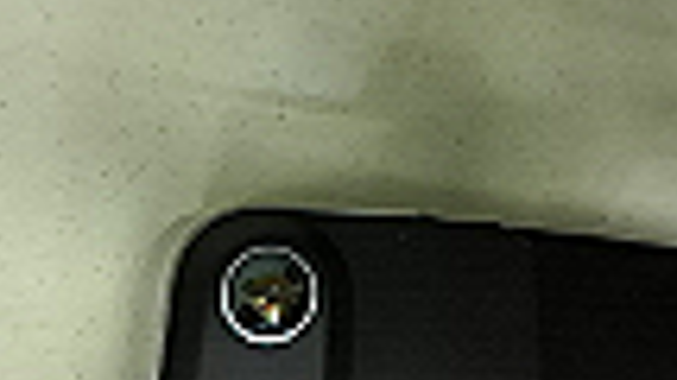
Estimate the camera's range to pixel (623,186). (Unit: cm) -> ~74.1 cm.
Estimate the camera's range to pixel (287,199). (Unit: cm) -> ~63.5 cm.
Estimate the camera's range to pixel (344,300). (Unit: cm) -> ~33.5 cm.
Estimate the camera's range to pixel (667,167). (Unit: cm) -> ~76.7 cm.
